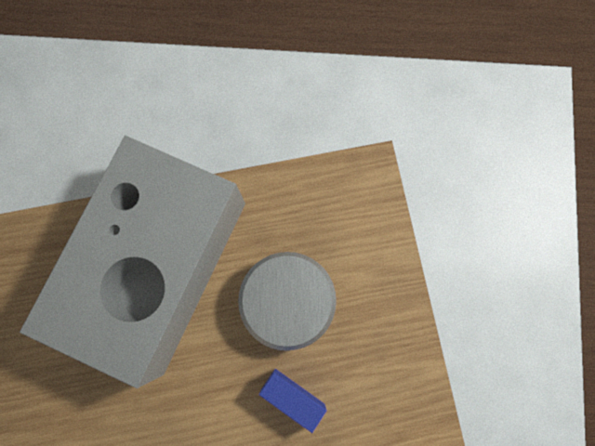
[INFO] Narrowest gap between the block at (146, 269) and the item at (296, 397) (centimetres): 9
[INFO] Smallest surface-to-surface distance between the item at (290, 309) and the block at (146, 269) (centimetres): 3
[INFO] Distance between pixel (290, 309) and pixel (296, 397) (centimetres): 7
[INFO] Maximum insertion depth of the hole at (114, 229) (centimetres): 1
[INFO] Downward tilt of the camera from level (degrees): 80
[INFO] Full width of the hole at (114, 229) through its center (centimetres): 1
